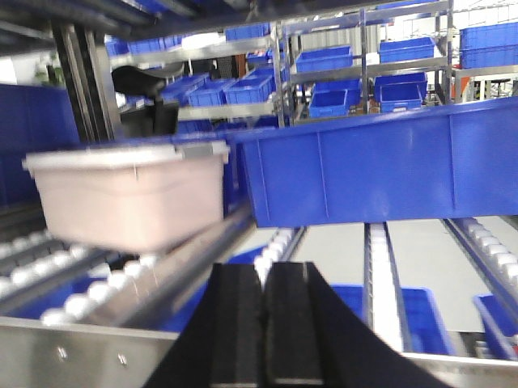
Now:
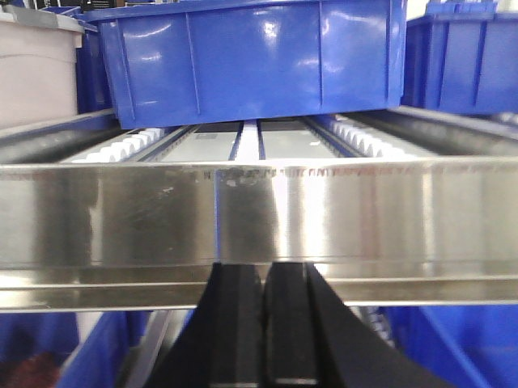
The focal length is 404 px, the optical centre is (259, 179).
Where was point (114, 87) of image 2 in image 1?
[253, 195]
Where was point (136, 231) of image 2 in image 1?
out of view
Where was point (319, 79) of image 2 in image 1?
[451, 184]
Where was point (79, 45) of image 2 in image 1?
[226, 162]
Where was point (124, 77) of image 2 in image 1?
[262, 186]
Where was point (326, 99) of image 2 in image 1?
[460, 204]
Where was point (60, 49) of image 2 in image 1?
[212, 169]
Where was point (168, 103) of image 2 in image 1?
[300, 208]
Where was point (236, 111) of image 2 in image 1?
[364, 214]
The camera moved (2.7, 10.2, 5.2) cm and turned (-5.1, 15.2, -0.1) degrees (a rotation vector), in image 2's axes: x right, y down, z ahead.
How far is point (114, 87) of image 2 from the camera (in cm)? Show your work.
Same point in image 1: (253, 195)
Lens distortion: small
Without the rotation = (253, 195) rotated by (5.1, -15.2, 0.1) degrees = (143, 159)
Disparity in y = 159 - 87 = 72 px
Pixels from centre = 159 - 179 = -20 px
Depth = (focal length · move down - pixels from centre · move ahead) / disparity = (404 · 10.2 - (-20) · 5.2) / 72 = (4120.8 - (-104)) / 72 = 4224.8 / 72 = 58.7 cm
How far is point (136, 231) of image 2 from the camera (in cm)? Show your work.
Same point in image 1: out of view, so can't triangulate
Depth ≈ 25.2 cm
